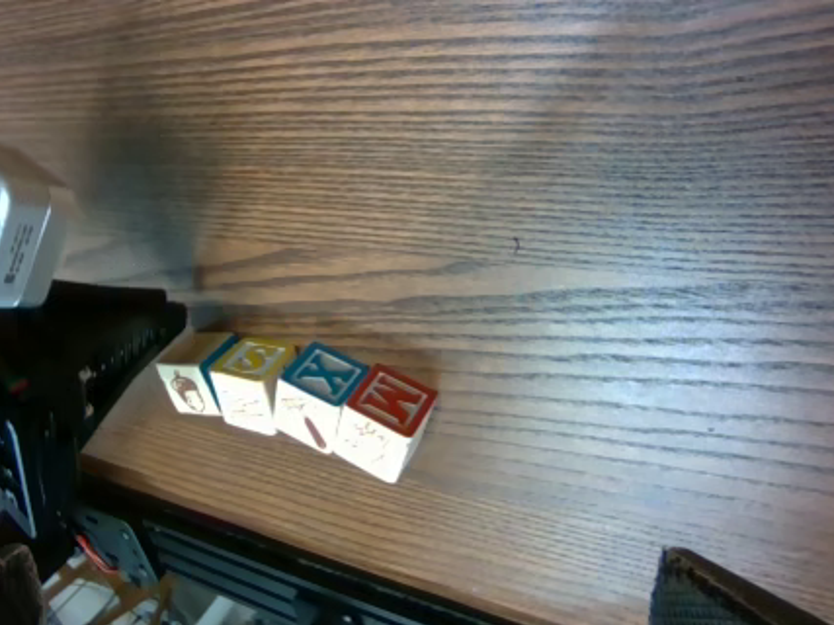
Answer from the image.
From the viewpoint of this photo, the red-faced cube at [389, 407] is 25.4 centimetres away.
A grasp on the red-faced cube at [389, 407] requires a jaw opening of about 3.2 centimetres.
